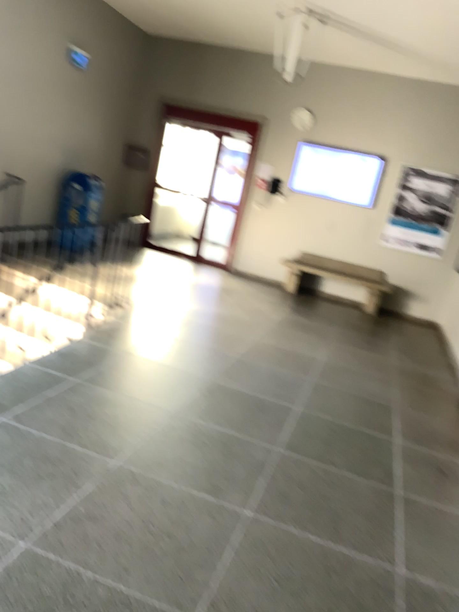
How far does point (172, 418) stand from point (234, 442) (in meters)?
0.41

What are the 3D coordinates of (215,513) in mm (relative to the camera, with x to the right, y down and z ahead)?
(-69, 936, 2303)

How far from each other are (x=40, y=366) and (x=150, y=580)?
6.38 feet

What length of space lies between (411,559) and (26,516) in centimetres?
165

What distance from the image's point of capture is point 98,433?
2758 millimetres

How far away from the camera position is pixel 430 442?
3.59 m

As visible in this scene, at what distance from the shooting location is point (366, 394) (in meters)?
4.26

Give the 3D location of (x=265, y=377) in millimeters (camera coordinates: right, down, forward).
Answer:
(278, 588, 4125)

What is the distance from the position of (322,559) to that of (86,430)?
4.46 ft

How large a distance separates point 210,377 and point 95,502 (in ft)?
5.72

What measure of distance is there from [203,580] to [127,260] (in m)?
3.27

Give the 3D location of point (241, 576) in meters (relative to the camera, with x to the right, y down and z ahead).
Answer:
(0.04, 1.04, 1.97)

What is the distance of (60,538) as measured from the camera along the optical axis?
1970mm

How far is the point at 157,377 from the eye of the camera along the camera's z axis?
366cm

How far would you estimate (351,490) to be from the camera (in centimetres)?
274

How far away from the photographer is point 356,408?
3.90 metres

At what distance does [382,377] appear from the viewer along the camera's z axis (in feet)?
15.7

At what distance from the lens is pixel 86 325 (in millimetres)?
4348
